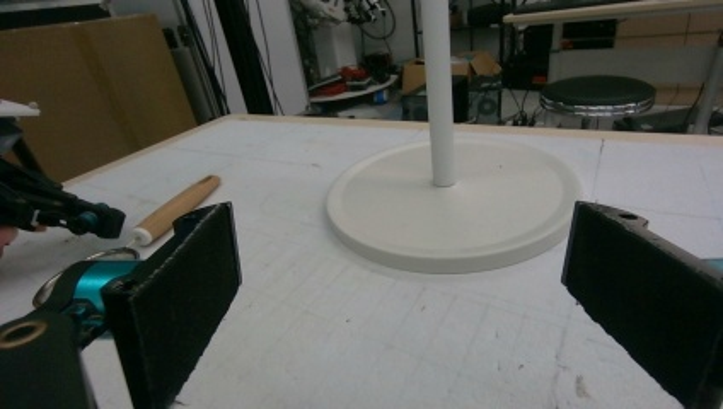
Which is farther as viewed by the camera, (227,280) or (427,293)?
(427,293)

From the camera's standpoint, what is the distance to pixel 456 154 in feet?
1.170

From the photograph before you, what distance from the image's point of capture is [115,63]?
1730 millimetres

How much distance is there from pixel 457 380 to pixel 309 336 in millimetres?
84

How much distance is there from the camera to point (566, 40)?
5.525ft

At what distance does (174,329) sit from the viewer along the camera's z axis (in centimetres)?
6.6

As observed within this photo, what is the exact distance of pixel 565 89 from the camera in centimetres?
118.1

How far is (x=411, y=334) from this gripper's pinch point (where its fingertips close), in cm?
10.7

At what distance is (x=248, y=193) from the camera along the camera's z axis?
39.1 cm

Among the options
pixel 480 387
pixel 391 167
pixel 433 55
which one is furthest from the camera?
pixel 391 167

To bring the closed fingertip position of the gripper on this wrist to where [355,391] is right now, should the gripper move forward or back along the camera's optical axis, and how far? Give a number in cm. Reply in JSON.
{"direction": "forward", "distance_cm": 6.3}

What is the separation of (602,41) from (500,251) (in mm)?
1795

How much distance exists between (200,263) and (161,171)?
485 mm

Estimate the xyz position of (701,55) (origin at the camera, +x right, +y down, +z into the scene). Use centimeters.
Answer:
(123.4, -54.4, 133.3)

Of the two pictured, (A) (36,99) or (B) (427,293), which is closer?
(B) (427,293)

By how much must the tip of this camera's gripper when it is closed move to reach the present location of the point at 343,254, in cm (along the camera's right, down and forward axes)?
(-2.1, 2.8, 15.8)

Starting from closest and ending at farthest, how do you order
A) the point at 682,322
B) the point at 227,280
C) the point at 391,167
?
1. the point at 682,322
2. the point at 227,280
3. the point at 391,167

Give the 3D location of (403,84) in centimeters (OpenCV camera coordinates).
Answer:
(35.3, -100.0, 305.1)

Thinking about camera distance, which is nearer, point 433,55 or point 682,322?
point 682,322

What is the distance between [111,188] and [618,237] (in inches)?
21.29

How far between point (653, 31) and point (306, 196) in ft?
5.782

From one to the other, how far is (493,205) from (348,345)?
147mm

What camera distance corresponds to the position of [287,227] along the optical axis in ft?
1.041

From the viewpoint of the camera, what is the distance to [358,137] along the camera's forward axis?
48.6 centimetres

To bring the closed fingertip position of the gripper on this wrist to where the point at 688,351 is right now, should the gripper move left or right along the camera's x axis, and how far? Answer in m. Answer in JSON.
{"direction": "right", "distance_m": 0.047}

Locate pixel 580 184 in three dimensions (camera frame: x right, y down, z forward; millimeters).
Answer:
(164, -15, 275)

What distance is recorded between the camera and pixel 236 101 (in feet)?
4.953
